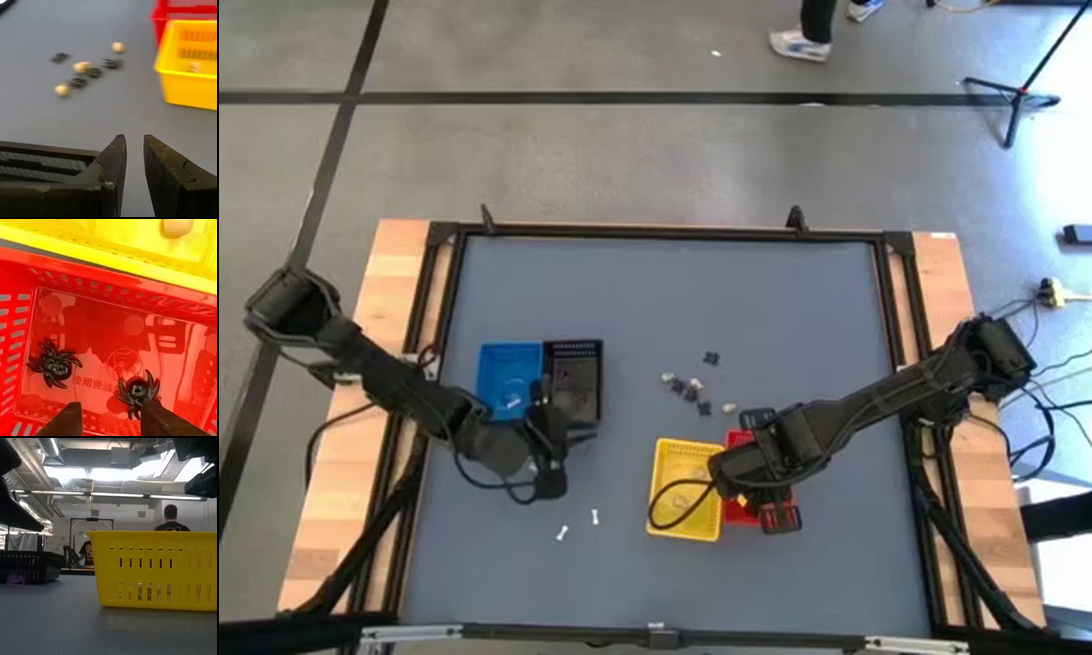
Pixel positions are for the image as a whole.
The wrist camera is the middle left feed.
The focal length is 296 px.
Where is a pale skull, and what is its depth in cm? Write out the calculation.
Location: (179, 220)
Opposite edges: (162, 222), (192, 222)
Apparent span = 192 - 162 = 30 px
Actual span: about 1.5 cm
Depth = focal length * actual span / apparent span = 296 * 1.5 / 30 = 14.8 cm
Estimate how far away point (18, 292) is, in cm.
15.4
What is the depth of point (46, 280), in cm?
14.9
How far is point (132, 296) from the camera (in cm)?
14.0
